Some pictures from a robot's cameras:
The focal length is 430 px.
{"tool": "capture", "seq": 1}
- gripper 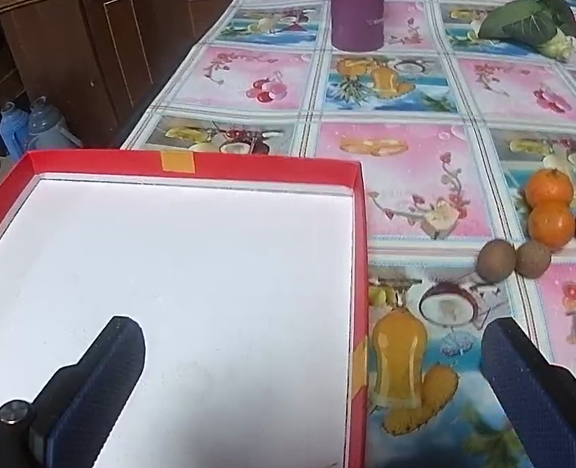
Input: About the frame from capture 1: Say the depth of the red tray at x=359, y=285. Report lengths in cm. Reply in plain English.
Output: Close to 21.8 cm.
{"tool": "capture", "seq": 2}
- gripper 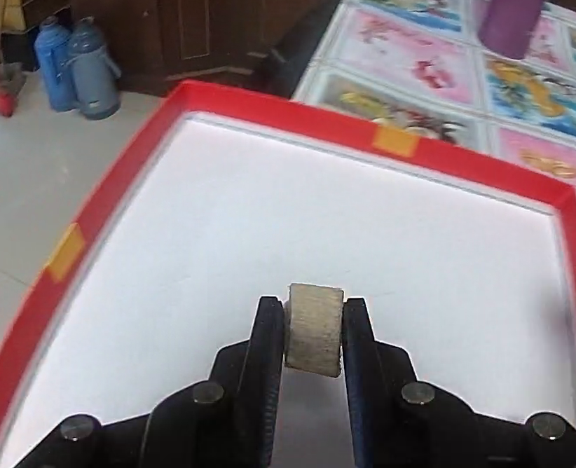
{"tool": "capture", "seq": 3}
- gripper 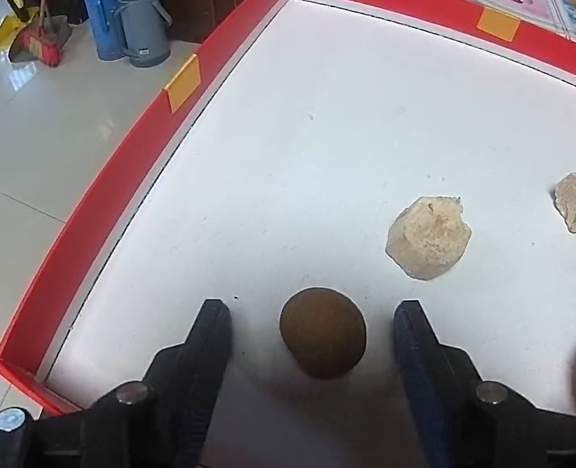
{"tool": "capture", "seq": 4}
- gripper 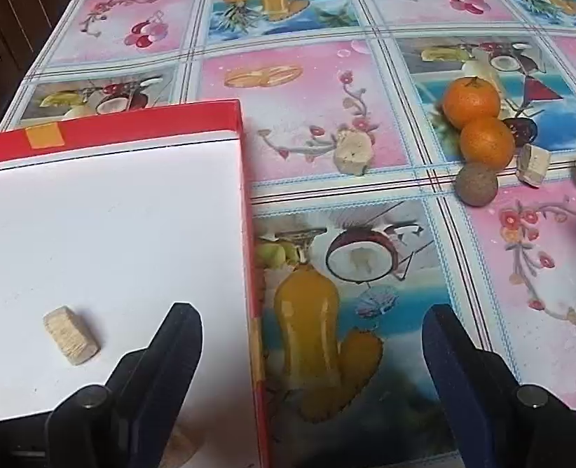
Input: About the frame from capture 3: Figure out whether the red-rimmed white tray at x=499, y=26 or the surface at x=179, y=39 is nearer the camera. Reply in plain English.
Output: The red-rimmed white tray at x=499, y=26, it seems.
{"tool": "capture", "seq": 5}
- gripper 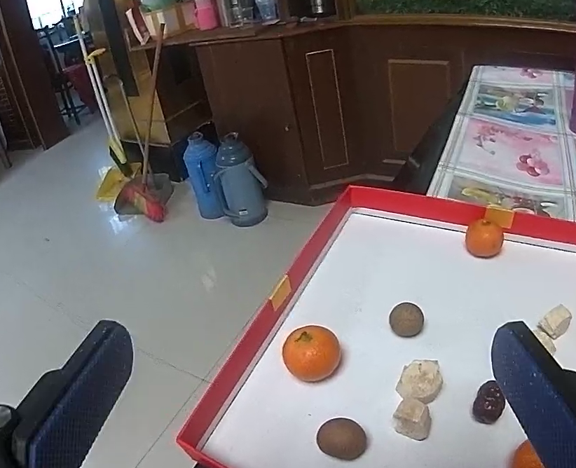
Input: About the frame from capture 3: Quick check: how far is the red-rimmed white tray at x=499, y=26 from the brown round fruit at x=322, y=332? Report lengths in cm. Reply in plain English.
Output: About 22.0 cm.
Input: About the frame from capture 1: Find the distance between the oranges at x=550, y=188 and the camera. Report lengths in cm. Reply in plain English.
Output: The camera is 25.1 cm from the oranges at x=550, y=188.
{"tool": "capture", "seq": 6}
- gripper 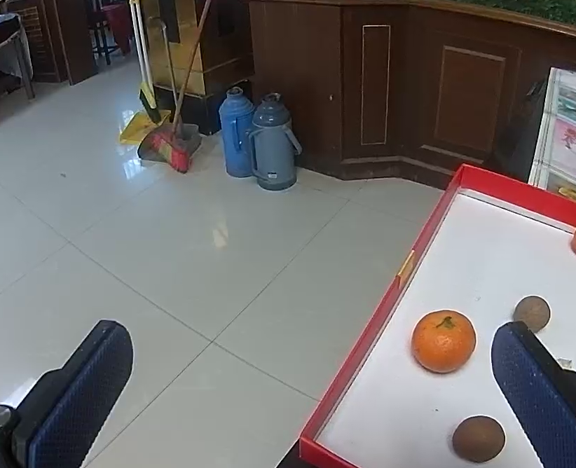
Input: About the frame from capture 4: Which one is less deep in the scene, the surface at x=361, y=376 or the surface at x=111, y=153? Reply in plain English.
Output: The surface at x=361, y=376.
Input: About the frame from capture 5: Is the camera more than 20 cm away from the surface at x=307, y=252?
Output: Yes.
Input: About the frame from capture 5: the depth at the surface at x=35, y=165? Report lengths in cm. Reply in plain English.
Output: Roughly 296.3 cm from the viewpoint.
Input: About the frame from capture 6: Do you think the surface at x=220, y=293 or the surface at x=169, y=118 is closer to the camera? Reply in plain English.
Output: Should be the surface at x=220, y=293.
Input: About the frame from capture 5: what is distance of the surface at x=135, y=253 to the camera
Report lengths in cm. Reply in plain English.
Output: Depth: 179.5 cm.
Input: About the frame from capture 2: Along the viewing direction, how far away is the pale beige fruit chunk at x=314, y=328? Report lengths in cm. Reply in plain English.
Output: The camera is 11.3 cm from the pale beige fruit chunk at x=314, y=328.
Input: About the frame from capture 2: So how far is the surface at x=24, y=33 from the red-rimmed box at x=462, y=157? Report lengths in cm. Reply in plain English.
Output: My estimate is 202.6 cm.
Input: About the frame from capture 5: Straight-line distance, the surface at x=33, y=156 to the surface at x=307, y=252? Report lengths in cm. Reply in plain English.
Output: Around 361.9 cm.
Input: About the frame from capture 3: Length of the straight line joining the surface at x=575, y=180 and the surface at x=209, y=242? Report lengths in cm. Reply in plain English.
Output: My estimate is 15.1 cm.
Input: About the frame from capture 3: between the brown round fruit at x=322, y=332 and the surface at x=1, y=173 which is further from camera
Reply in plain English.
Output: The surface at x=1, y=173, I'd say.
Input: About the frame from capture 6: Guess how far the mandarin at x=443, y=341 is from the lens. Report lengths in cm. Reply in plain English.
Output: The mandarin at x=443, y=341 sits about 21.4 cm away.
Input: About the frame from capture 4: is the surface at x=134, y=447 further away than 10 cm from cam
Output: No.
